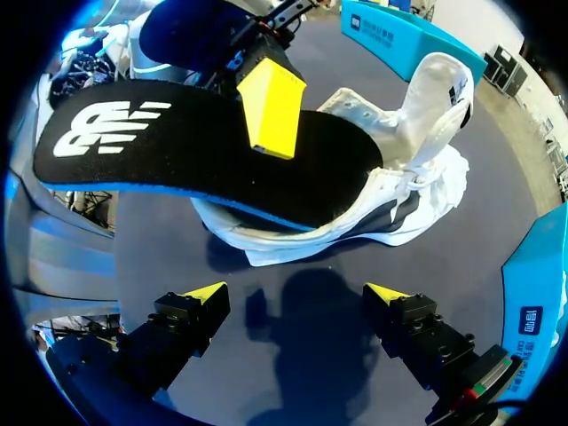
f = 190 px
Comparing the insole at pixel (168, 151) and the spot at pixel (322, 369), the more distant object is the spot at pixel (322, 369).
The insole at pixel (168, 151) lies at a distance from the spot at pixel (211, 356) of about 231 mm.
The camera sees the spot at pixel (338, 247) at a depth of 193 mm.
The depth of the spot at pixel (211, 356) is 165 mm.
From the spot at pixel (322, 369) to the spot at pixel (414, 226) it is 179 mm.
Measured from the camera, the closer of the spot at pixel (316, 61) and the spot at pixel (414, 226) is the spot at pixel (414, 226).
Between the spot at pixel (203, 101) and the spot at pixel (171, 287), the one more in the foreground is the spot at pixel (203, 101).
